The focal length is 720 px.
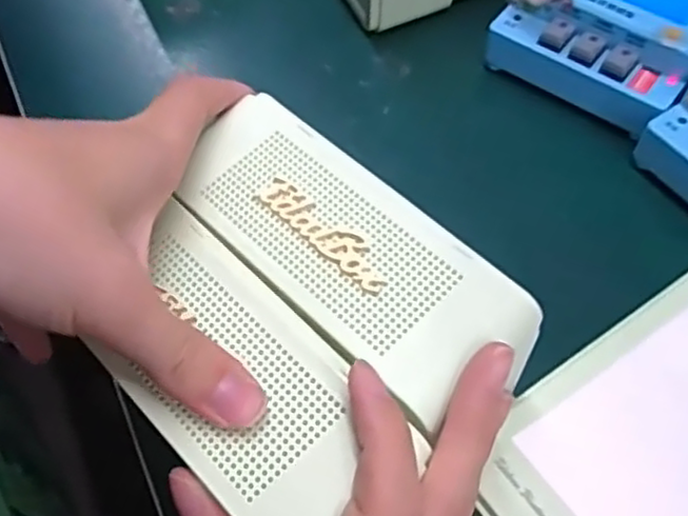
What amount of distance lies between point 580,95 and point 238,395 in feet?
0.88

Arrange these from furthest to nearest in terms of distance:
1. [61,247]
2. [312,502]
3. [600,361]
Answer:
[600,361] → [312,502] → [61,247]

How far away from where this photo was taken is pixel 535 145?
399 mm

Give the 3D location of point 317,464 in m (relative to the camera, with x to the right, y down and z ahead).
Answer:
(-0.007, 0.057, 0.197)

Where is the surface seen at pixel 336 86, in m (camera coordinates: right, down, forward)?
(-0.004, -0.097, 0.412)

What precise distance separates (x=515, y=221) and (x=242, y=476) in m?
0.23

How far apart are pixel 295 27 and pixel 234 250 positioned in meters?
0.25

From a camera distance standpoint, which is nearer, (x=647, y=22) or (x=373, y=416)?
(x=373, y=416)

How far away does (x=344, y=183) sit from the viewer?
0.25 m

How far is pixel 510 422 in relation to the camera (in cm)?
25.5

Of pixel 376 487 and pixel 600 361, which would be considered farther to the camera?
pixel 600 361

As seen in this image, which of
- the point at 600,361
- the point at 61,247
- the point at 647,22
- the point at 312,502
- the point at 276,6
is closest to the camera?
the point at 61,247

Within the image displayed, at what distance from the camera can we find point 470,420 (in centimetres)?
20.1

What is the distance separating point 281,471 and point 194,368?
0.122 feet

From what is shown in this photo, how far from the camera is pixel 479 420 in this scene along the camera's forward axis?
0.20 meters

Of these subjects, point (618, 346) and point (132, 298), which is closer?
point (132, 298)

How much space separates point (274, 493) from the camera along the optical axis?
19.4 cm

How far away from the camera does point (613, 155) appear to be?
390mm

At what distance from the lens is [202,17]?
44.4 centimetres

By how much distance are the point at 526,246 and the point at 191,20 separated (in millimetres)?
245

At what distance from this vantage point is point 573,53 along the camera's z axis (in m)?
0.38

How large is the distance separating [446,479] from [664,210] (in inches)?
9.20

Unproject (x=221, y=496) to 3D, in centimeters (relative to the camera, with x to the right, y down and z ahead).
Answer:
(-3.3, 6.5, 19.4)
